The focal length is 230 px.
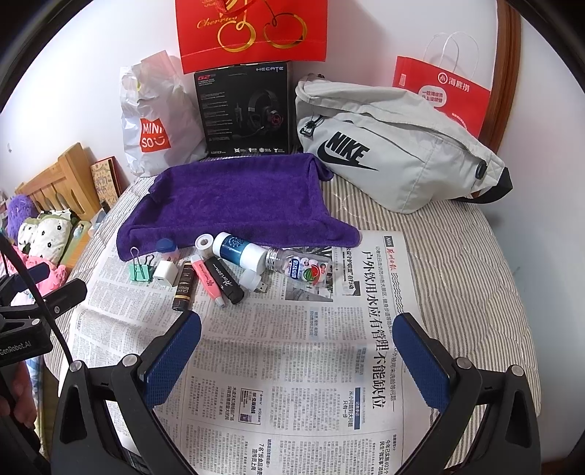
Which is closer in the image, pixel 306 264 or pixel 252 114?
pixel 306 264

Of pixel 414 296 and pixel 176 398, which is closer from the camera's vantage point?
pixel 176 398

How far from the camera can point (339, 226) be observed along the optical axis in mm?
311

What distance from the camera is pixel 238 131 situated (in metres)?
0.464

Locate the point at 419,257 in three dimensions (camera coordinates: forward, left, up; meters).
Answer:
(0.315, -0.192, -0.015)

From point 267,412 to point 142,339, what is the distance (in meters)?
0.175

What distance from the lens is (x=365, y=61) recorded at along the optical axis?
14.72 inches

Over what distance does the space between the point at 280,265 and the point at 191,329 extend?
0.622 ft

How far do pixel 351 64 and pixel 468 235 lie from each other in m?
0.460

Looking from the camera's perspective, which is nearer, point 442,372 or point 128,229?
point 442,372

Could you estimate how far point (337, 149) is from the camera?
1.292 feet

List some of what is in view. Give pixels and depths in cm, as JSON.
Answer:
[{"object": "small white USB lamp", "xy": [252, 279], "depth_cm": 27.4}, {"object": "striped bed", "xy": [457, 256], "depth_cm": 31.7}]

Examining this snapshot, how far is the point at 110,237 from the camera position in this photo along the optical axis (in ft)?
1.162

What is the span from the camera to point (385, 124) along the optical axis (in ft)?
1.054

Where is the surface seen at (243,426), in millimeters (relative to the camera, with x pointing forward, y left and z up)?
(173, 55, -184)

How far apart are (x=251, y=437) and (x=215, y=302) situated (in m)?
0.174

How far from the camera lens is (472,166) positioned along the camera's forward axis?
0.871 feet

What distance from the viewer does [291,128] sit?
0.465m
